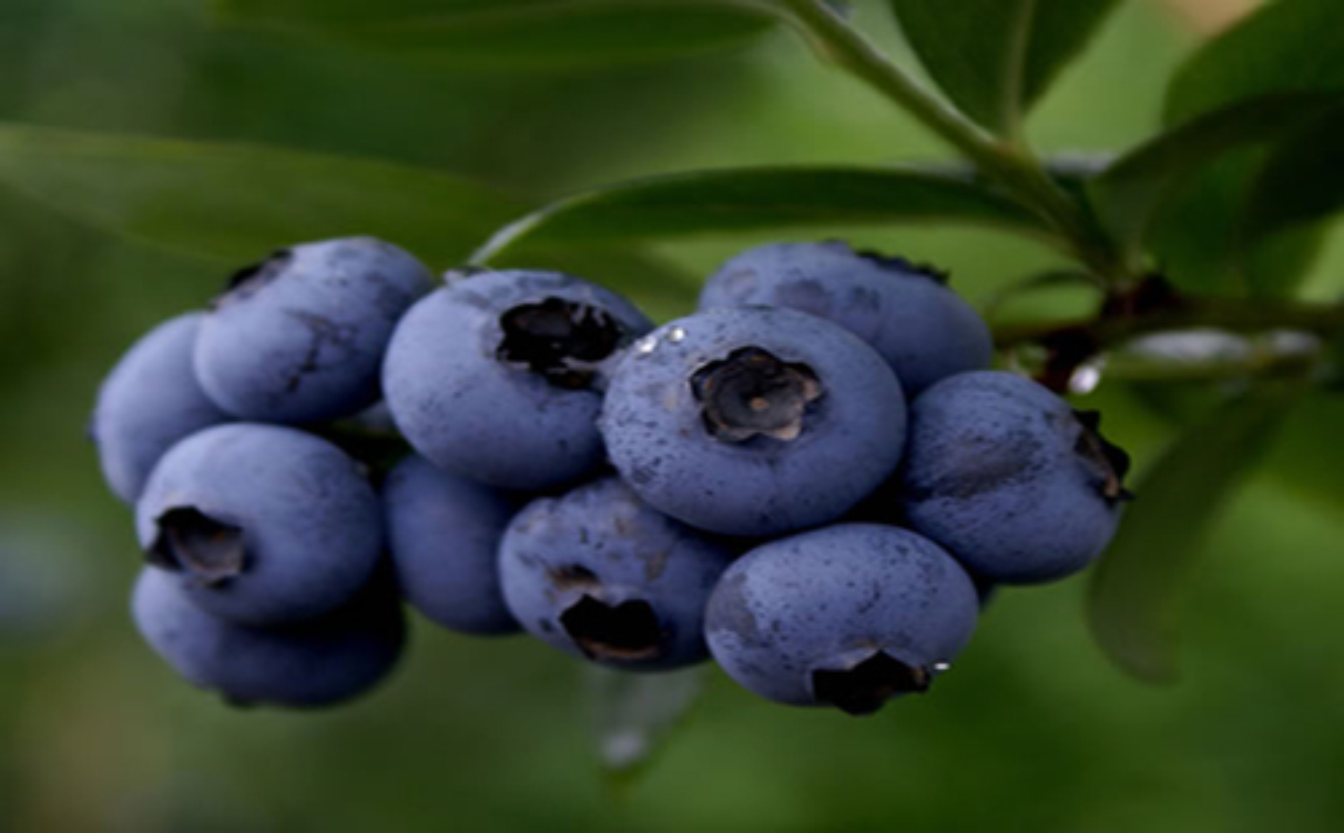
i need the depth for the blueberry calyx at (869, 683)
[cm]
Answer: Approximately 11.3 cm.
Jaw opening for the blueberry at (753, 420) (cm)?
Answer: Approximately 1.5 cm.
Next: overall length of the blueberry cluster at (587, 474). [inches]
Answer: Approximately 2.2 in.
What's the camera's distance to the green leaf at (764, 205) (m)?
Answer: Approximately 0.138 m.
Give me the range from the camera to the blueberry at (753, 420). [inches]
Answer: Approximately 4.4 in.
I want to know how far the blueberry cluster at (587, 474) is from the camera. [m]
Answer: Approximately 0.123 m.
